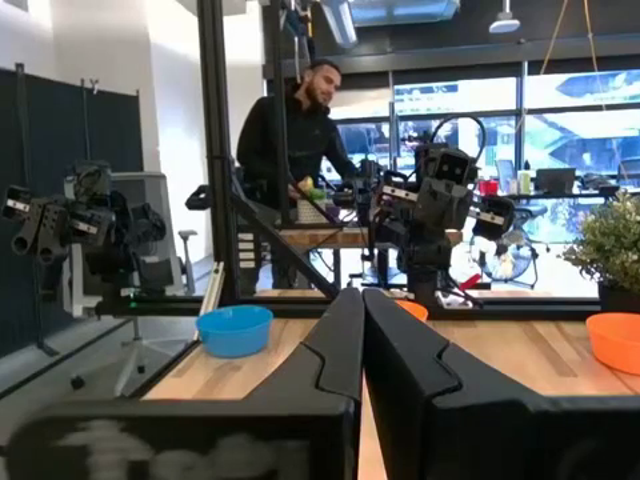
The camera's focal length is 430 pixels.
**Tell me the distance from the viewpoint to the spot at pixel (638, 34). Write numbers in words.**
four hundred six centimetres

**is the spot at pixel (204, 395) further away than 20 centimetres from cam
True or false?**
true

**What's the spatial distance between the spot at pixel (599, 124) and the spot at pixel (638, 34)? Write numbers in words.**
eighty-nine centimetres

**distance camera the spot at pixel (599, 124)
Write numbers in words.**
four hundred twenty-two centimetres

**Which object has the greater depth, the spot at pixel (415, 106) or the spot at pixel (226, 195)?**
the spot at pixel (415, 106)

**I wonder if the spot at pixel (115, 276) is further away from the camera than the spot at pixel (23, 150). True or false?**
false

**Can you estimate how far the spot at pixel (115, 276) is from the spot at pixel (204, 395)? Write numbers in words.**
forty-five centimetres

